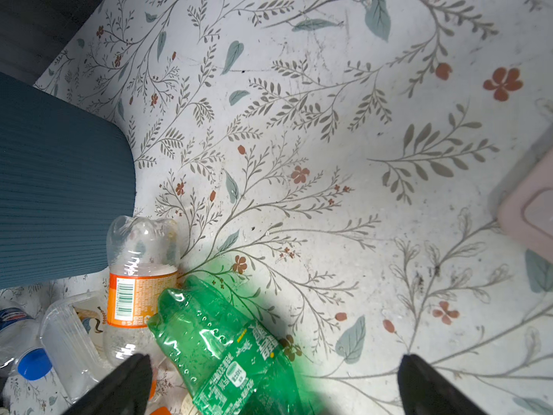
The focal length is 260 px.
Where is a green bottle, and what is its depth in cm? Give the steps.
Pixel: (228, 358)
Endpoints: (195, 405), (283, 352)
Size in the image = sqrt((283 - 195)**2 + (405 - 352)**2) = 103 px
True size ~ 7.1 cm
Depth = focal length * true size / size in the image = 260 * 7.1 / 103 = 17.9 cm
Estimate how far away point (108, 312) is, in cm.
22.0
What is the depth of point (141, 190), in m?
0.305
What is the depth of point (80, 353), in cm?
25.3
